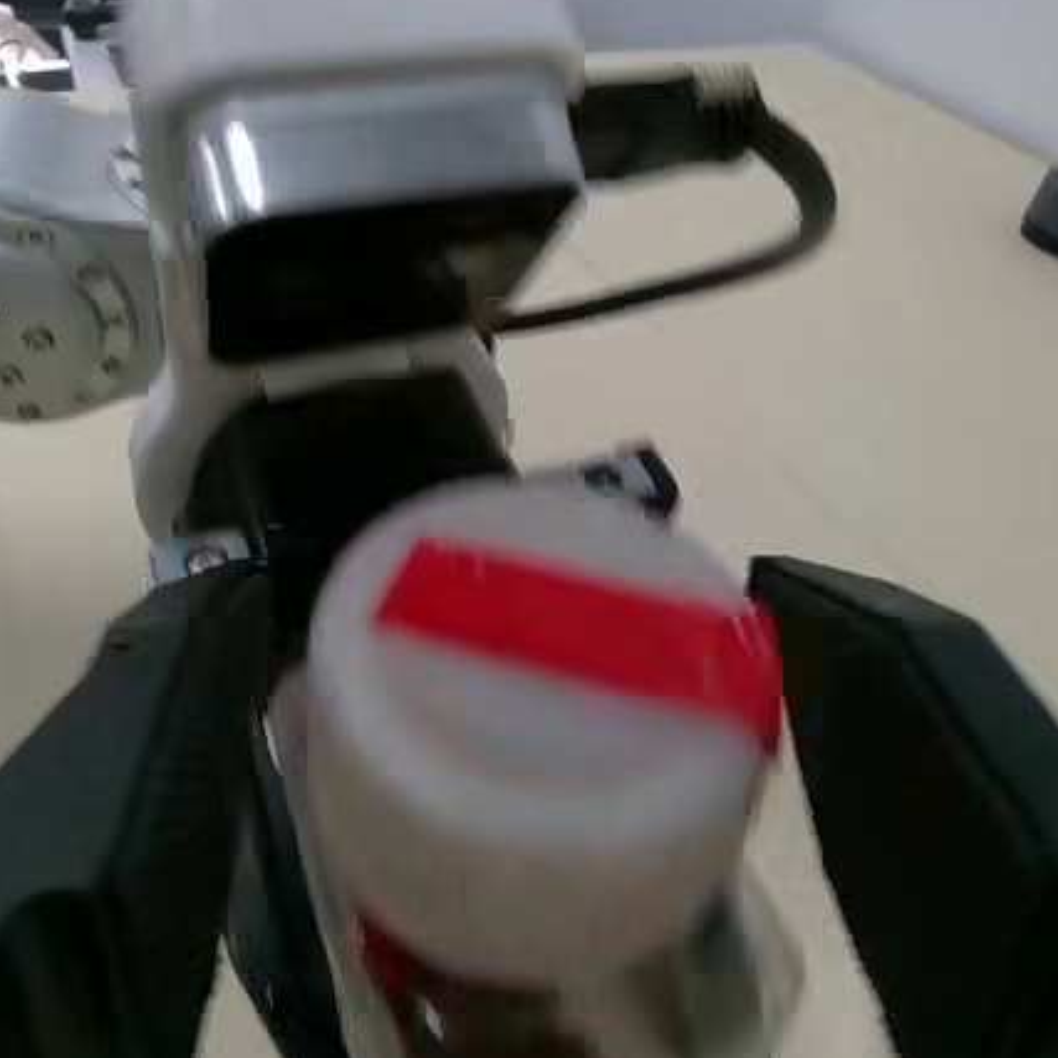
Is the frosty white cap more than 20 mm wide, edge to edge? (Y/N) Y
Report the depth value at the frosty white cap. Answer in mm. 81
